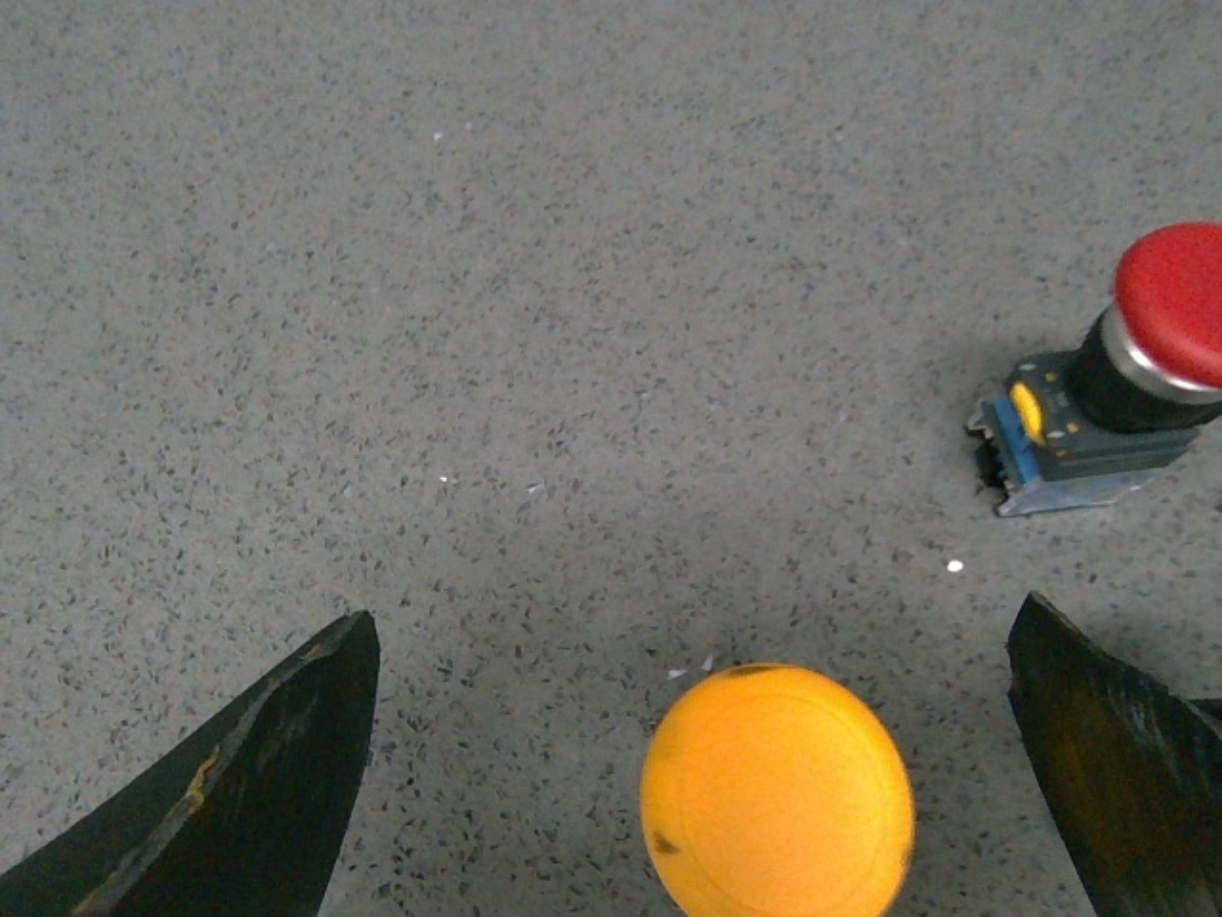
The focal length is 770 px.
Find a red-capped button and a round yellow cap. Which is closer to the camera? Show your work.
Red-capped button: pixel (1169, 308), depth ≈ 14.1 cm
Round yellow cap: pixel (778, 791), depth ≈ 10.0 cm
Depths: 10.0 < 14.1
Closer: round yellow cap
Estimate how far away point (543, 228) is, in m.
0.246
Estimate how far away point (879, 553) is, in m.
0.196
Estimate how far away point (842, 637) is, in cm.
18.6
